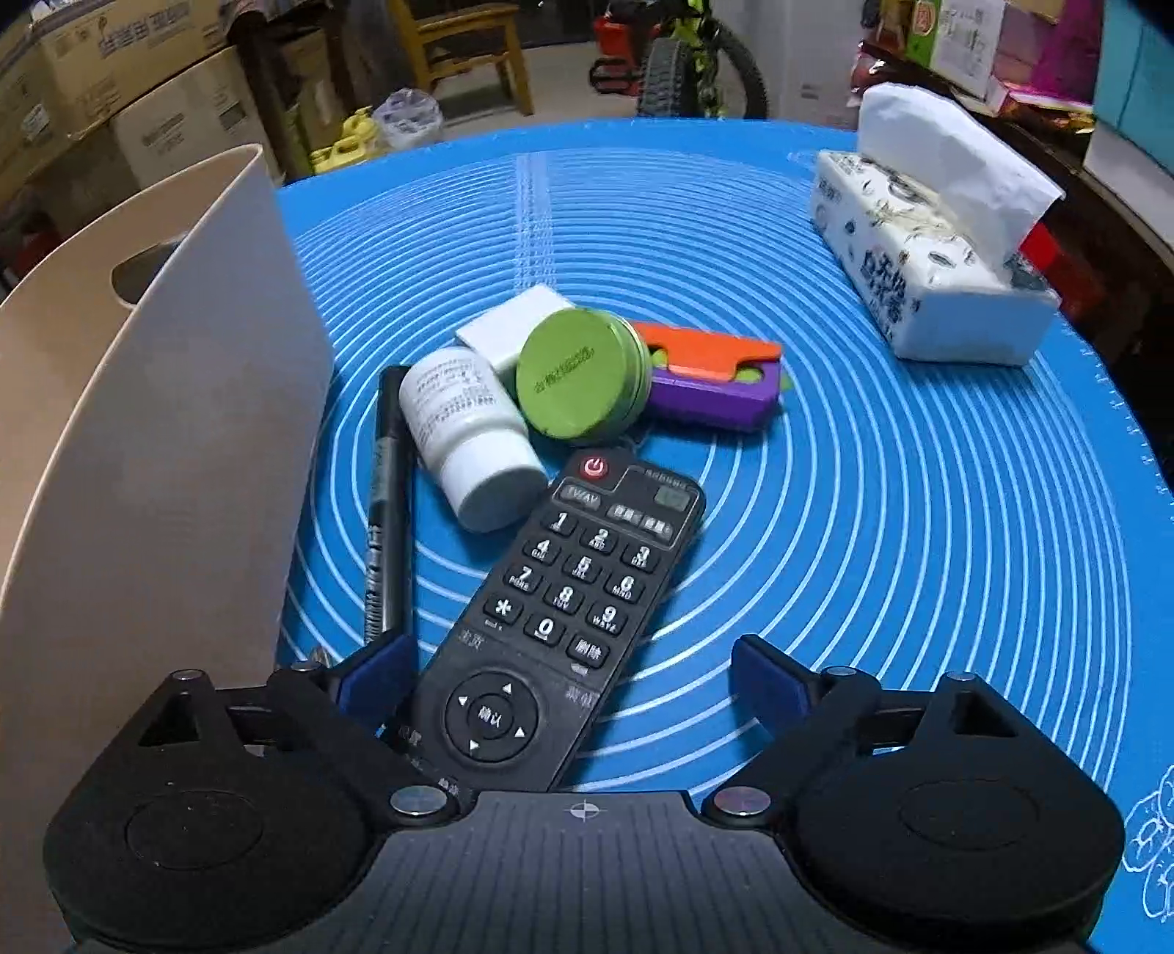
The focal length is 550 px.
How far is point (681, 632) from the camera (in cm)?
16.5
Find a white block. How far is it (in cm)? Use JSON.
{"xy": [499, 332], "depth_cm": 20.8}
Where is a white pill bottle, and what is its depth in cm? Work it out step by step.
Position in the image: (470, 435)
Edges: (424, 464), (519, 411)
Apparent size = sqrt((519 - 424)^2 + (464 - 411)^2) = 109 px
Actual size ≈ 3.6 cm
Depth = focal length * actual size / apparent size = 550 * 3.6 / 109 = 18.2 cm
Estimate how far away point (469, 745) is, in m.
0.13
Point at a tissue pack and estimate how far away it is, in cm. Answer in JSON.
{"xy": [935, 299], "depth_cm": 18.1}
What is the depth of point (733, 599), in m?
0.17
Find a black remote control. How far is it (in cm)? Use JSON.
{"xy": [503, 704], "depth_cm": 13.8}
